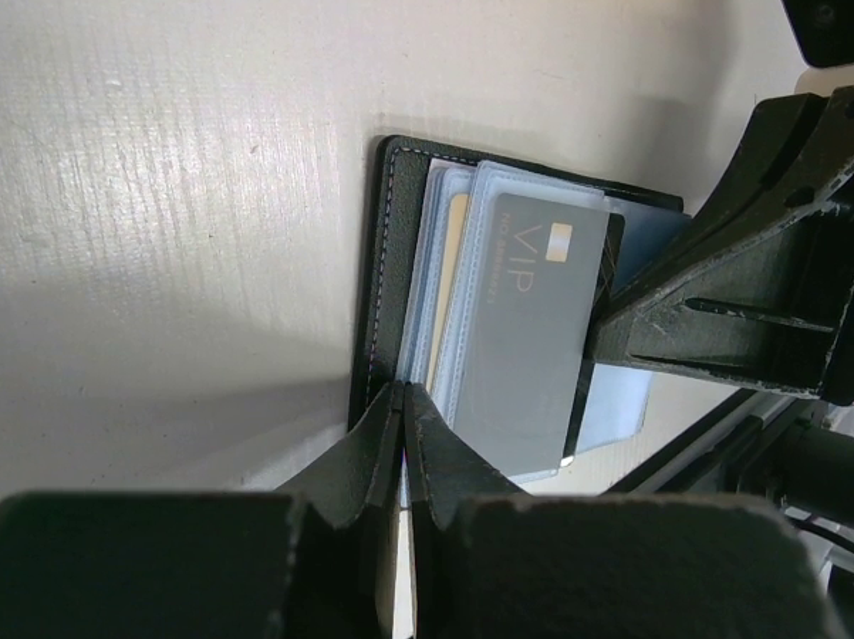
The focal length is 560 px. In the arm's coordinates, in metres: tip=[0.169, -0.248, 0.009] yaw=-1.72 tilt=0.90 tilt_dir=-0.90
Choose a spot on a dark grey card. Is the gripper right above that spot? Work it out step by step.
Dark grey card: at (543, 249)
Where the gripper would land: (390, 389)
Offset right in the image ≈ 0.046 m
Offset up in the image ≈ 0.036 m
Image right, in the arm's axes = (cos(yaw), sin(yaw)) = (cos(-1.72), sin(-1.72)) = (-0.149, -0.989)
Image up, in the arm's axes = (-sin(yaw), cos(yaw)) = (0.989, -0.149)
Move = offset right × image right + offset up × image up = 0.046 × (-0.149, -0.989) + 0.036 × (0.989, -0.149) = (0.029, -0.051) m
Goal = tip + move = (0.169, -0.248) + (0.029, -0.051) = (0.198, -0.299) m
Distance to move = √(0.029² + (-0.051)²) = 0.059 m
Lined up (within 0.02 m)? 0.059 ≥ 0.02, so no
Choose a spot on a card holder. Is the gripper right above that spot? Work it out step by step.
Card holder: at (405, 158)
Where the gripper would land: (390, 389)
Offset right in the image ≈ 0.002 m
Offset up in the image ≈ 0.061 m
Image right, in the arm's axes = (cos(yaw), sin(yaw)) = (cos(-1.72), sin(-1.72)) = (-0.149, -0.989)
Image up, in the arm's axes = (-sin(yaw), cos(yaw)) = (0.989, -0.149)
Move = offset right × image right + offset up × image up = 0.002 × (-0.149, -0.989) + 0.061 × (0.989, -0.149) = (0.060, -0.011) m
Goal = tip + move = (0.169, -0.248) + (0.060, -0.011) = (0.229, -0.259) m
Distance to move = √(0.060² + (-0.011)²) = 0.061 m
Lined up (within 0.02 m)? 0.061 ≥ 0.02, so no
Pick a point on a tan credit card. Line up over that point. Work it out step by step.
Tan credit card: at (458, 203)
Where the gripper would land: (390, 389)
Offset right in the image ≈ 0.015 m
Offset up in the image ≈ 0.050 m
Image right, in the arm's axes = (cos(yaw), sin(yaw)) = (cos(-1.72), sin(-1.72)) = (-0.149, -0.989)
Image up, in the arm's axes = (-sin(yaw), cos(yaw)) = (0.989, -0.149)
Move = offset right × image right + offset up × image up = 0.015 × (-0.149, -0.989) + 0.050 × (0.989, -0.149) = (0.047, -0.022) m
Goal = tip + move = (0.169, -0.248) + (0.047, -0.022) = (0.216, -0.270) m
Distance to move = √(0.047² + (-0.022)²) = 0.052 m
Already lined up (within 0.02 m)? 0.052 ≥ 0.02, so no
